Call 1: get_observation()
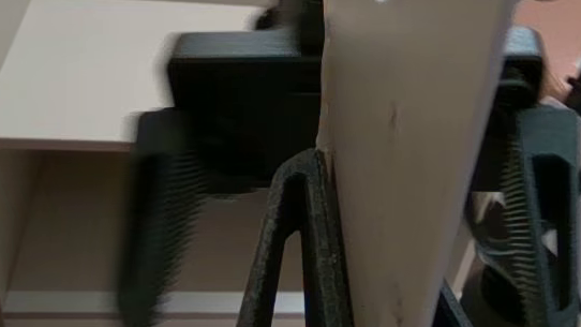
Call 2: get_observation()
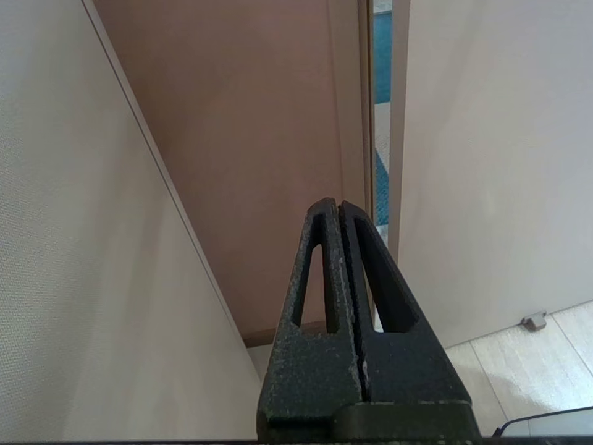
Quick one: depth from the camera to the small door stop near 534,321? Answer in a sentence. Relative to the camera, the small door stop near 534,321 sits at a depth of 82.2 centimetres.
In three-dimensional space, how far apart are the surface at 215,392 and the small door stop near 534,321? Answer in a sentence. Going straight from the surface at 215,392 to the small door stop near 534,321 covers 67.2 centimetres.
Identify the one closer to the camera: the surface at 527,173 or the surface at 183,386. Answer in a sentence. The nearer to the camera, of the surface at 527,173 and the surface at 183,386, is the surface at 183,386.
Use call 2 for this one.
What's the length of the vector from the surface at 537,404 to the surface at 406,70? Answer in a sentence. The surface at 537,404 and the surface at 406,70 sit about 68.4 centimetres from each other.
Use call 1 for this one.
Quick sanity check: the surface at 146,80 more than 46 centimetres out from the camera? Yes.
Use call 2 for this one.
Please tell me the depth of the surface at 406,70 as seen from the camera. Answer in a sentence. The surface at 406,70 has a depth from the camera of 44.2 centimetres.
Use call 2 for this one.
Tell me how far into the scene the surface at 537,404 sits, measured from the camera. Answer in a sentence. The surface at 537,404 lies at roughly 74.7 centimetres from the camera.
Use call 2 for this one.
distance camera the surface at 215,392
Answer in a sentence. The range from the camera to the surface at 215,392 is 52.1 centimetres.
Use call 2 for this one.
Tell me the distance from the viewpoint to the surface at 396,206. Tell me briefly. The surface at 396,206 is at a depth of 58.4 centimetres.
